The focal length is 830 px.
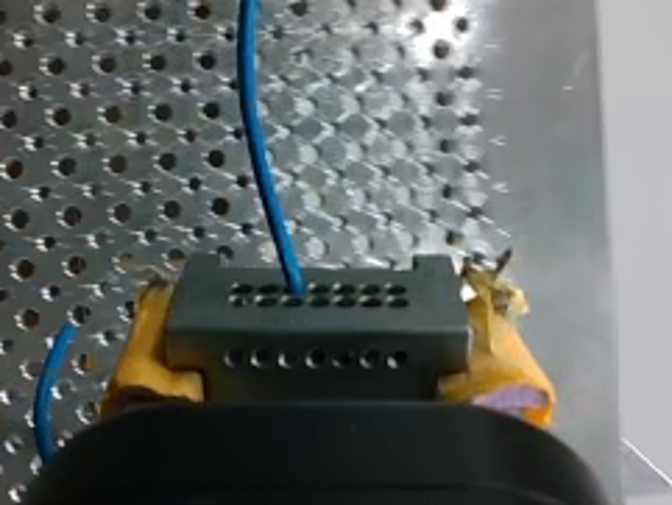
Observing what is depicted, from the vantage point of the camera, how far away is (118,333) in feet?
1.132

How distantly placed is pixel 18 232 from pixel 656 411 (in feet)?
1.004

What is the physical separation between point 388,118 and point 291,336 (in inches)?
10.24

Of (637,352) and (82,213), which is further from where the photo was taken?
(637,352)

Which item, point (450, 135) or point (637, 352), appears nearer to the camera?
point (450, 135)

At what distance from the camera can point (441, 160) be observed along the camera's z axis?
370 mm

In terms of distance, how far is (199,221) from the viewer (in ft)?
1.147

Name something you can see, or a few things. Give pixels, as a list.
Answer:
- thin blue cable (249, 101)
- grey rectangular connector (310, 302)

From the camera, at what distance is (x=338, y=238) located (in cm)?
36.1

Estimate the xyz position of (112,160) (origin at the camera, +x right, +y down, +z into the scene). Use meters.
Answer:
(-0.093, -0.038, 0.345)

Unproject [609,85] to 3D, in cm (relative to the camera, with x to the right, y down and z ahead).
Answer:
(12.7, -7.8, 39.3)

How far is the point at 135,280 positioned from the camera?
1.134ft

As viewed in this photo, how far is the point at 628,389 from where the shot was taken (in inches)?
15.95

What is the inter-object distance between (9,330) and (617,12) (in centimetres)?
30.5

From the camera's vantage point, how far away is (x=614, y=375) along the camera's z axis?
38.5cm

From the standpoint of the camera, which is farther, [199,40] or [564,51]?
[564,51]

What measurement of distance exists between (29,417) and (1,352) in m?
0.029

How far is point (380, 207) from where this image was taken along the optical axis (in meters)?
0.365
